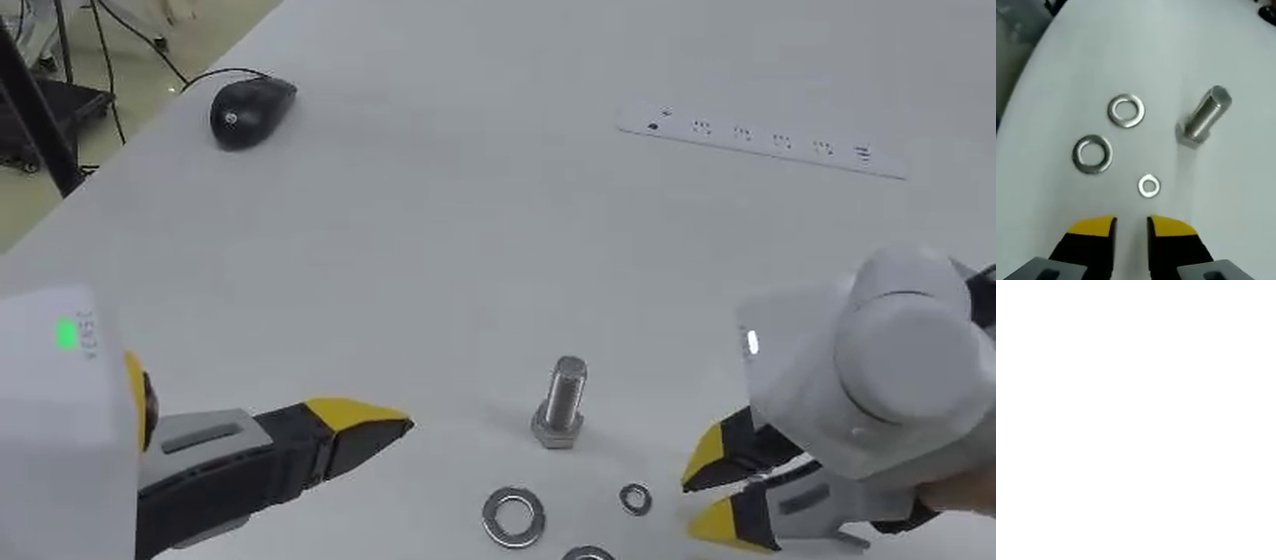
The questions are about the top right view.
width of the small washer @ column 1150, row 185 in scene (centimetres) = 1.9
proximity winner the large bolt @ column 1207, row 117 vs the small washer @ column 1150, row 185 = large bolt
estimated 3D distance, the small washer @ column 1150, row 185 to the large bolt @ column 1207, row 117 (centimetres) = 7.2
